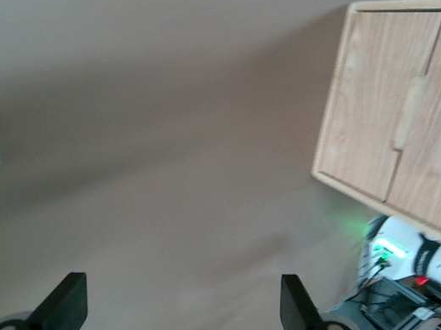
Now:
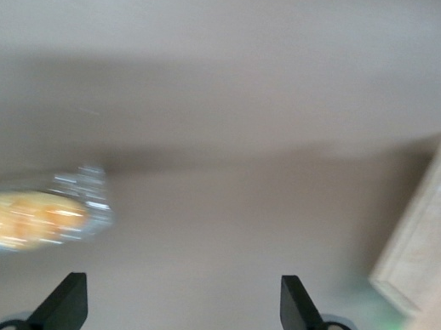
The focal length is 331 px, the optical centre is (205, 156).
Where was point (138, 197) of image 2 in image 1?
[22, 131]
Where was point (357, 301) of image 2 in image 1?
[300, 197]
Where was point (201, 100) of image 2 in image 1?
[58, 6]
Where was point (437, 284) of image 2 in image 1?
[360, 156]
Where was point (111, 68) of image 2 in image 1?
out of view
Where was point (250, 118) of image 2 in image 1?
[124, 20]
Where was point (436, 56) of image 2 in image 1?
out of view
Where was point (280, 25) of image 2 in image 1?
out of view
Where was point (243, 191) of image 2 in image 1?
[144, 104]
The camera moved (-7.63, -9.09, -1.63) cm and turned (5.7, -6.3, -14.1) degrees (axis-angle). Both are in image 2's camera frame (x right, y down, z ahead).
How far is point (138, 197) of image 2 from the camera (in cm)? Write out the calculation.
In image 1: (22, 131)
Lens distortion: small
With the camera's turn undone = (22, 131) rotated by (-5.7, 6.3, 14.1) degrees = (75, 127)
Shift in y = 127 - 197 = -70 px
Pixels from centre = 127 - 156 = -29 px
Depth = (focal length * move down - pixels from centre * move ahead) / shift = (331 * (-9.09) - (-29) * (-1.63)) / (-70) = (-3008.79 - 47.27) / (-70) = -3056.06 / (-70) = 43.7 cm
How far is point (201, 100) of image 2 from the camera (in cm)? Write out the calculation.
In image 1: (58, 6)
Lens distortion: small
With the camera's turn undone = (58, 6) rotated by (-5.7, 6.3, 14.1) degrees = (138, 24)
Shift in y = 24 - 100 = -76 px
Pixels from centre = 24 - 156 = -132 px
Depth = (focal length * move down - pixels from centre * move ahead) / shift = (331 * (-9.09) - (-132) * (-1.63)) / (-76) = (-3008.79 - 215.16) / (-76) = -3223.95 / (-76) = 42.4 cm
